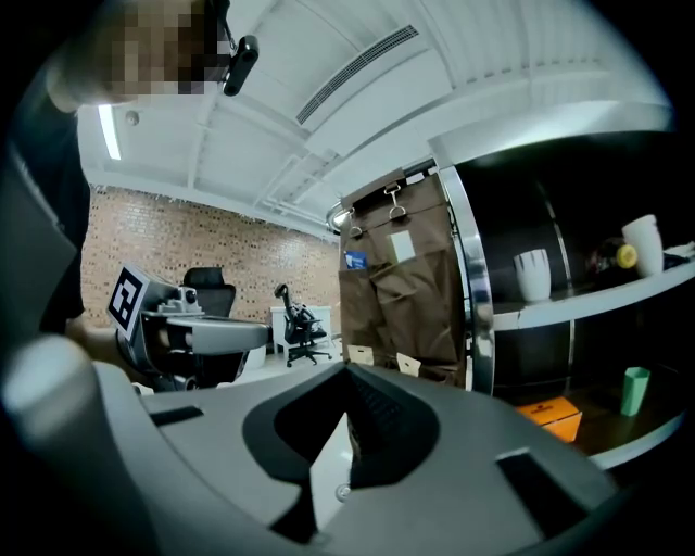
**How far back from the lens is the spot at pixel (329, 316) in m? Return JSON.**
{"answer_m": 2.85}

**Compare the depth of the organizer at (407, 294) and the spot at pixel (235, 248). Which is farther? Return JSON.**
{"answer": "spot at pixel (235, 248)"}

**Quick one: the spot at pixel (437, 253) or the spot at pixel (215, 301), which is farther out from the camera? Return JSON.**
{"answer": "spot at pixel (215, 301)"}

**Not the pixel distance, the real one: how far is the organizer at (407, 294) from the spot at pixel (329, 316) in m? Return JSON.**
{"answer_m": 2.75}

**how much farther is the spot at pixel (324, 141) compared to the spot at pixel (357, 260)
Answer in m. Return JSON.**
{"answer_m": 1.18}

